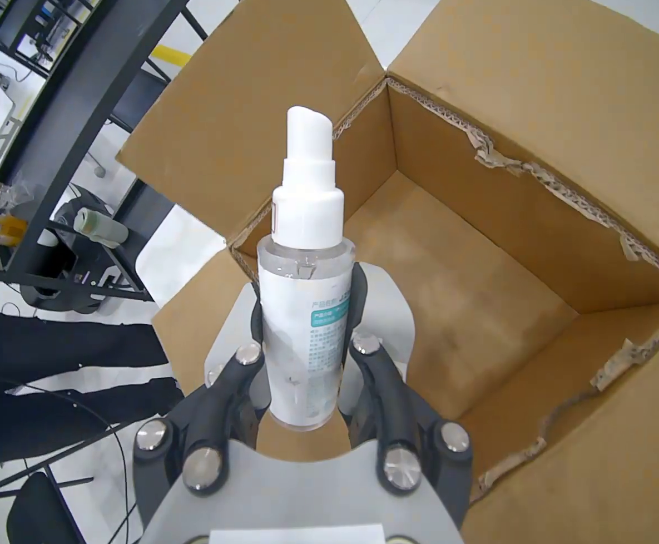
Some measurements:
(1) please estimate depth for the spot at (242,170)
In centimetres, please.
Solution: Approx. 24.3 cm
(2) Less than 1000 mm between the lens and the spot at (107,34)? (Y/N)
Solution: Y
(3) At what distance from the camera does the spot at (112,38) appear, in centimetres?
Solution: Approx. 51.5 cm
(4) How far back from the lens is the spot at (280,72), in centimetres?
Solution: Approx. 20.9 cm
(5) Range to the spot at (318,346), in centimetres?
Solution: Approx. 10.7 cm
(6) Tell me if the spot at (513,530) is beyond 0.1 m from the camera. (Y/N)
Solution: Y
